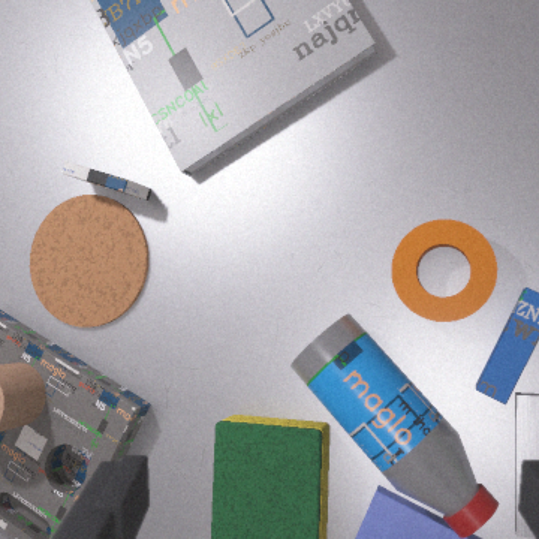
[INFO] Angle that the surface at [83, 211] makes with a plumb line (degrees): 90
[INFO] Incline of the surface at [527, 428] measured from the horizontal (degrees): 0
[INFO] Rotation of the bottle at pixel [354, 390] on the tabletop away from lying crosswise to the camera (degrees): 48
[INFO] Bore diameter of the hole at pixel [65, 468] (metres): 0.03
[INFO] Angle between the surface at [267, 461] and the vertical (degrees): 90
